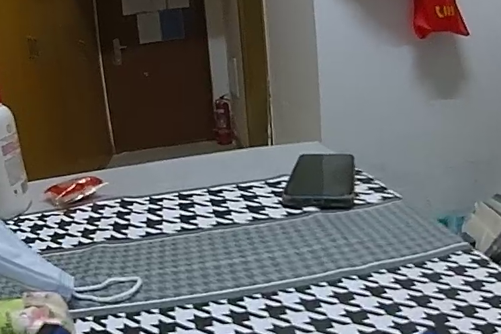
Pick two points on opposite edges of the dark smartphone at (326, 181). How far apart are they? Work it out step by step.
Physical size ≈ 7.5 cm
Edges: (288, 181), (354, 181)
Apparent size = 354 - 288 = 66 px
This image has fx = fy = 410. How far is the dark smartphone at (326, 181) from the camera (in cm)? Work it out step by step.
Depth = focal length × physical size / apparent size = 410 × 7.5 / 66 = 46.6 cm
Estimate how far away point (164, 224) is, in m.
0.41
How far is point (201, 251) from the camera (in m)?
0.36
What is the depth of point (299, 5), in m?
1.42
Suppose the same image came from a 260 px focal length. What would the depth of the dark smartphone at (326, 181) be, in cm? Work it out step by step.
Depth = focal length × physical size / apparent size = 260 × 7.5 / 66 = 29.5 cm
